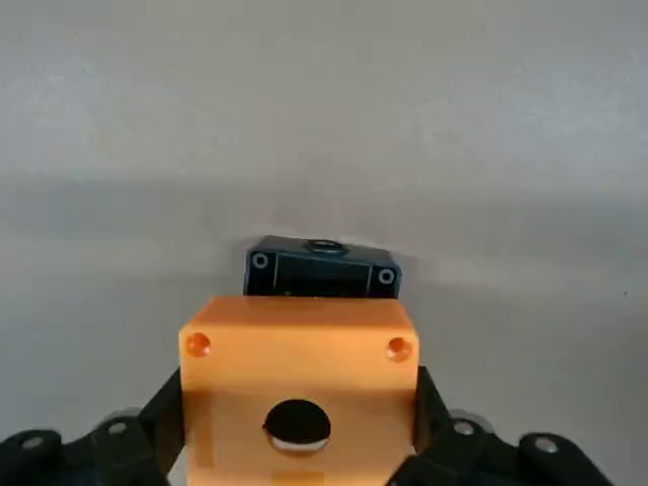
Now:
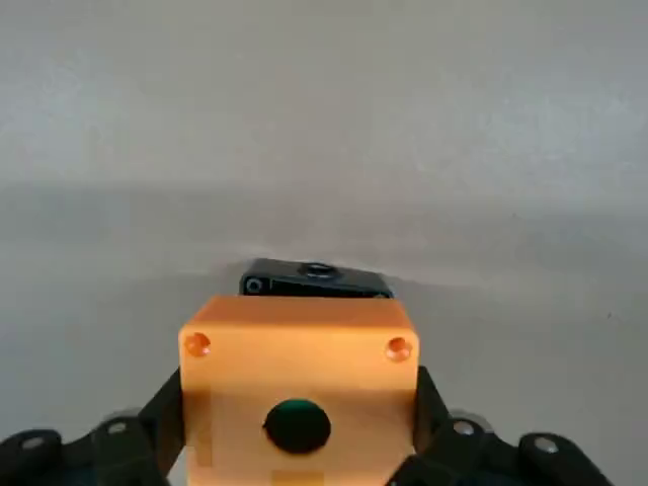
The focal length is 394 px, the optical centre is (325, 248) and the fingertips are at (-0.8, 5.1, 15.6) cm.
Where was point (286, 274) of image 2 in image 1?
[292, 250]
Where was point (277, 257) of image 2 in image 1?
[284, 234]
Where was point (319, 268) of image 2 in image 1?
[325, 245]
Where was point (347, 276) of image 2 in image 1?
[354, 252]
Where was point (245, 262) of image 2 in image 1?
[251, 239]
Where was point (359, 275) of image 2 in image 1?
[367, 252]
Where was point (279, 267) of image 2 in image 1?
[286, 244]
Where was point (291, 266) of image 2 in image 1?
[297, 243]
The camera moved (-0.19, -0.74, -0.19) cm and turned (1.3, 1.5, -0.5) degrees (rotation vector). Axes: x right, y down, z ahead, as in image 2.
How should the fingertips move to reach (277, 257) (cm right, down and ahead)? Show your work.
Match in image 1: (284, 234)
Lens distortion: small, but the parallax is too slight for a reliable depth
Depth by eye ≈ 20.8 cm
Right of the camera = (x - centre x) * depth / focal length = (277 - 325) * 20.8 / 394 = -2.5 cm
Down from the camera = (y - centre y) * depth / focal length = (257 - 248) * 20.8 / 394 = 0.5 cm
From the fingertips = (right, down, depth) - fingertips = (-2.5, 0.5, 20.8) - (-0.8, 5.1, 15.6) = (-1.7, -4.6, 5.2) cm
Would the fingertips close on that exact spot? no
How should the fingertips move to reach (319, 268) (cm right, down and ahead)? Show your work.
Match in image 1: (325, 245)
Lens distortion: small
Corrected for the turn = (325, 245) rotated by (-1.3, -1.5, 0.5) degrees = (315, 254)
Disparity in y = 254 - 268 = -14 px
Pixels from centre = 254 - 248 = 6 px
Depth = (focal length * move down - pixels from centre * move ahead) / disparity = (394 * (-0.74) - 6 * (-0.19)) / (-14) = (-291.56 - (-1.14)) / (-14) = -290.42 / (-14) = 20.7 cm
Right of the camera = (x - centre x) * depth / focal length = (319 - 325) * 20.7 / 394 = -0.3 cm
Down from the camera = (y - centre y) * depth / focal length = (268 - 248) * 20.7 / 394 = 1.1 cm
From the fingertips = (right, down, depth) - fingertips = (-0.3, 1.1, 20.7) - (-0.8, 5.1, 15.6) = (0.5, -4.0, 5.1) cm
Would the fingertips close on that exact spot? no
